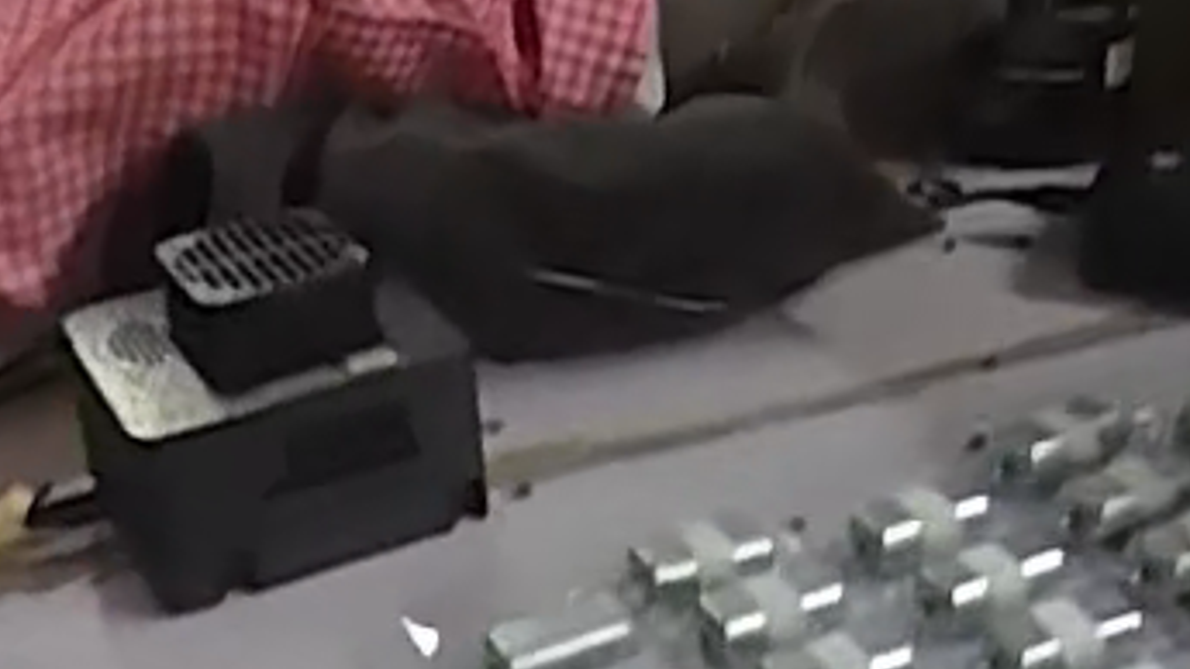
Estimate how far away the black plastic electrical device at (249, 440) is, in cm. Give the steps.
Endpoints: (84, 459), (465, 338)
Physical size ≈ 9.1 cm
Size in the image = √((465 - 84)² + (459 - 338)²) = 400 px
Focal length ≈ 1960 px
Depth = focal length × physical size / size in the image = 1960 × 9.1 / 400 = 44.6 cm
